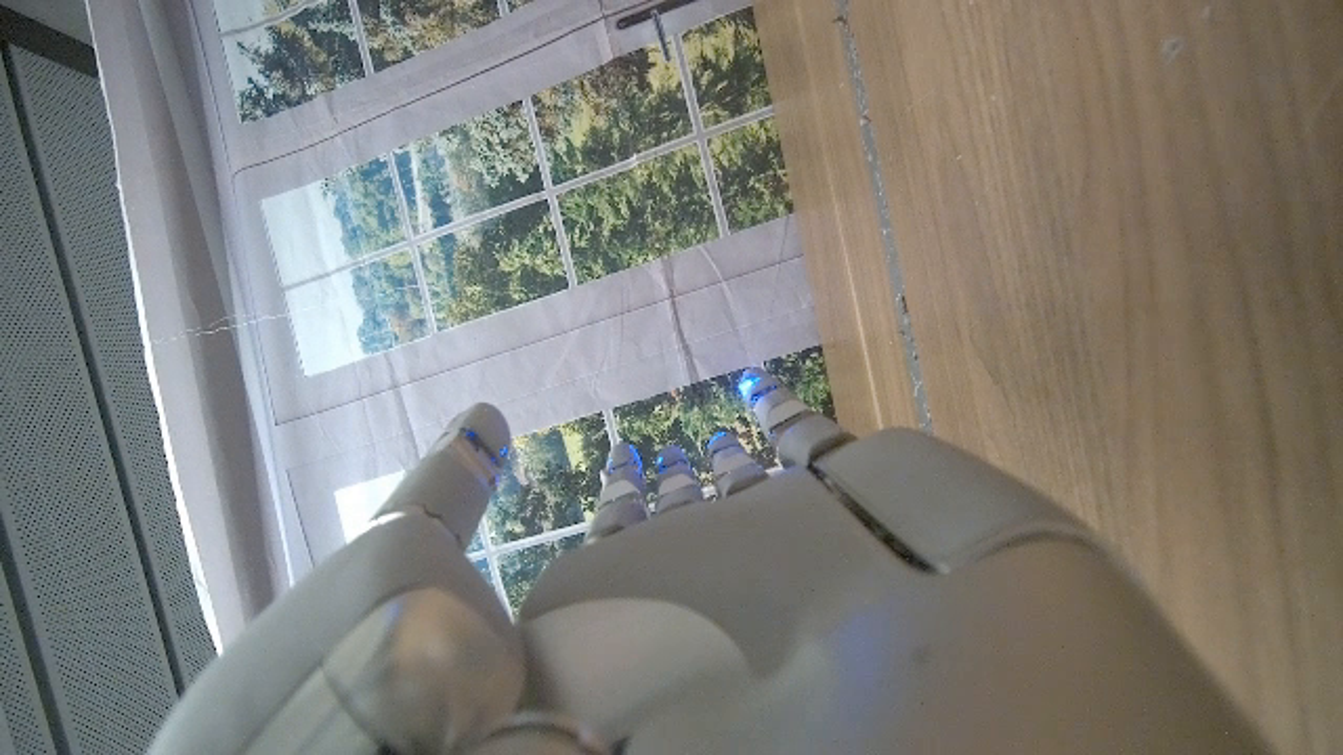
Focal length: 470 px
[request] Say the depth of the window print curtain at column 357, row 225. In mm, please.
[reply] Roughly 622 millimetres from the viewpoint.
